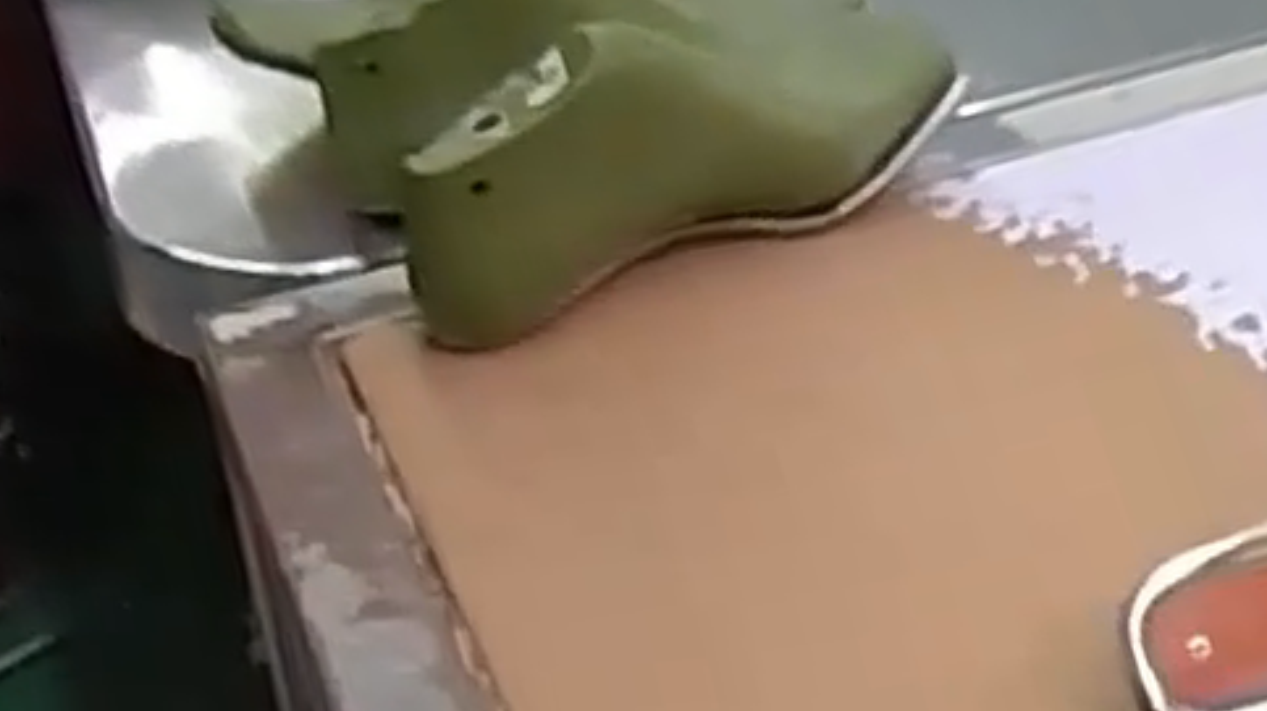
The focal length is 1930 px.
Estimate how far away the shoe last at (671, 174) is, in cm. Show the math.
Edges: (403, 255), (946, 50)
Real size ≈ 21.9 cm
Size in the image = √((946 − 403)² + (255 − 50)²) = 580 px
Distance = focal length × real size ÷ size in the image = 1930 × 21.9 ÷ 580 = 72.9 cm
